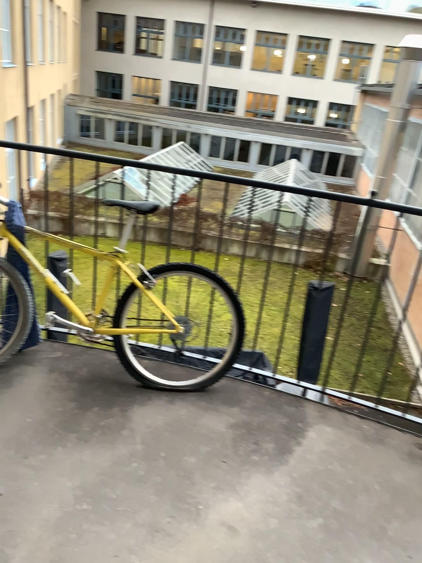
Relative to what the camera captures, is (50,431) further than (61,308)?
No

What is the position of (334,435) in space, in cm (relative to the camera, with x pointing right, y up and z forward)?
(56, -72, 210)

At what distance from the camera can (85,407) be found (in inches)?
81.6

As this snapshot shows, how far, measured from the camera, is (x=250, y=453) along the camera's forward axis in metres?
1.94

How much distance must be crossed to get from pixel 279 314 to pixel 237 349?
0.27 meters

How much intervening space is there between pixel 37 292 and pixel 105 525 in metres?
1.14

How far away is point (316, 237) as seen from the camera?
2.11 metres

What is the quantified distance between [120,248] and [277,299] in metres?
0.79

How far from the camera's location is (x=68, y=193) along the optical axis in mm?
2307

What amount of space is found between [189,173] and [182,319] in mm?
691

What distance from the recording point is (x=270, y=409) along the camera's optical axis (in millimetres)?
2221

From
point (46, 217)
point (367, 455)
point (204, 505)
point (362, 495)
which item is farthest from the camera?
point (46, 217)

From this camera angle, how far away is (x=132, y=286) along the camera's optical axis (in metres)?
2.24

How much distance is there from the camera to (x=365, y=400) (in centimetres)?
226

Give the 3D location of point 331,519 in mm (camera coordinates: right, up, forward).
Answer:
(441, -882, 1691)

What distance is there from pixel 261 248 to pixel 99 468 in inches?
46.0

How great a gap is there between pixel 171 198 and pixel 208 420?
3.40ft

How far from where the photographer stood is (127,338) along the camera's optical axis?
2254 mm

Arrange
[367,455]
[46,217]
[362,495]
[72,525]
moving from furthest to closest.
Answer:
1. [46,217]
2. [367,455]
3. [362,495]
4. [72,525]

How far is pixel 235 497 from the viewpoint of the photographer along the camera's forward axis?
173 centimetres

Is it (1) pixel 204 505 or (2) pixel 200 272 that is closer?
(1) pixel 204 505

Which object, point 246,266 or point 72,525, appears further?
point 246,266

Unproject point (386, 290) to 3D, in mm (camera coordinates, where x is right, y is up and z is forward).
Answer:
(800, -68, 2115)
